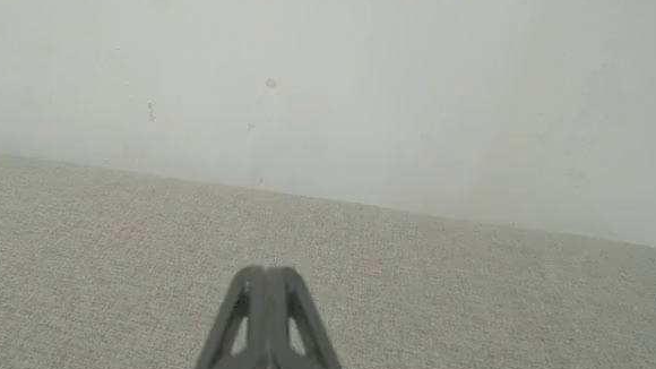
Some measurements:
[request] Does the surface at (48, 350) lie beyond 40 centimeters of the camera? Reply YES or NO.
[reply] NO
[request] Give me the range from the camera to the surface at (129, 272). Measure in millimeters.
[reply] Close to 322 millimeters.
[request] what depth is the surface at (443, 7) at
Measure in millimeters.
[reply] Roughly 501 millimeters from the viewpoint.
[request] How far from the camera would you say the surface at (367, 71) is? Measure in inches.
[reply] Depth: 21.1 inches.
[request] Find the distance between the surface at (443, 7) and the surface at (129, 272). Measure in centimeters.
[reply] The distance is about 34.7 centimeters.
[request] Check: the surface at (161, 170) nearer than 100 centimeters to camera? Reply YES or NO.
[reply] YES
